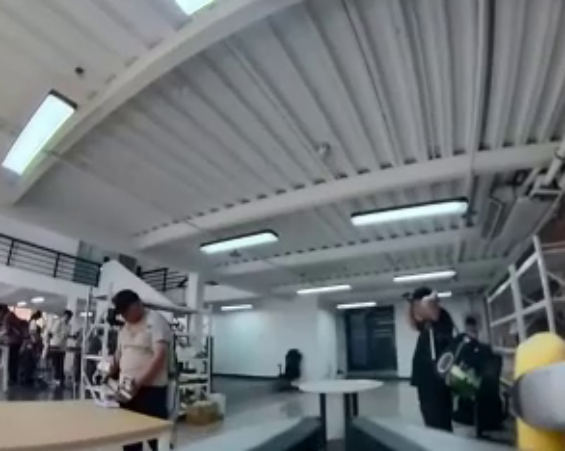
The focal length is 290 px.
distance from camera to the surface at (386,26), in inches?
Close to 54.6in.
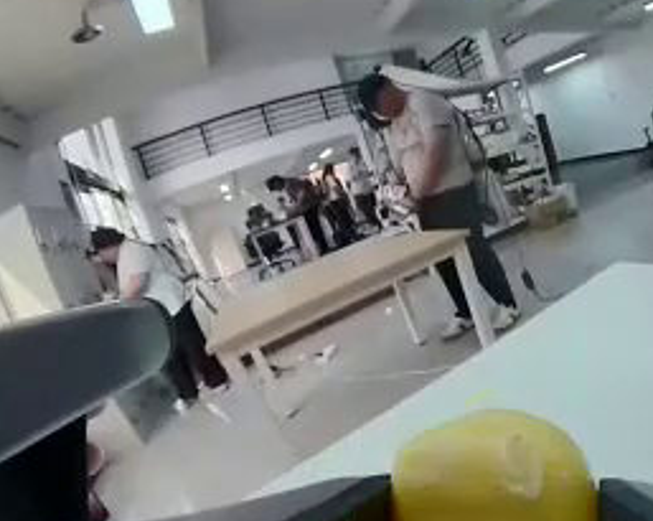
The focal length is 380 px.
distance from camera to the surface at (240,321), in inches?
Close to 54.5in.
